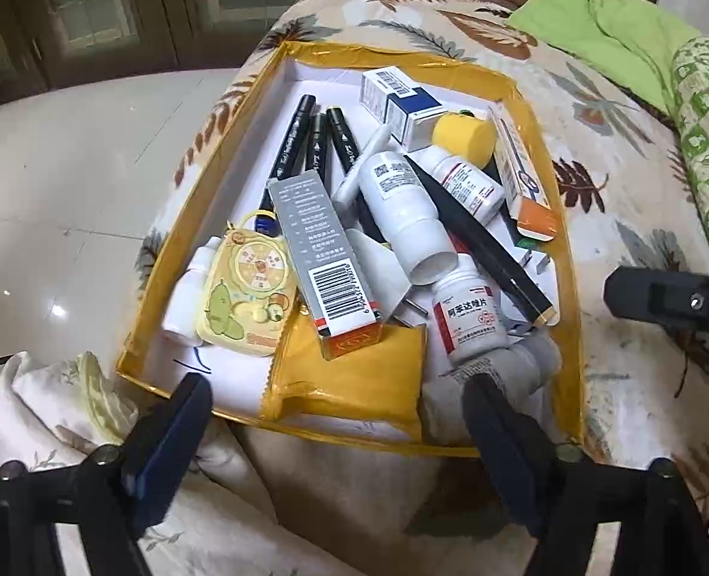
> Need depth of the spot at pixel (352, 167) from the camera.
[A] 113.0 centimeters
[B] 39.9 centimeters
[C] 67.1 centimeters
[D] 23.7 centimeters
[D]
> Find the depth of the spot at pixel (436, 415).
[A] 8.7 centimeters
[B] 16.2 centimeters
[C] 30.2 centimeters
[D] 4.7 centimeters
[B]
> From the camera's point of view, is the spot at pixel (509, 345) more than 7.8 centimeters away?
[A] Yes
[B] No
[A]
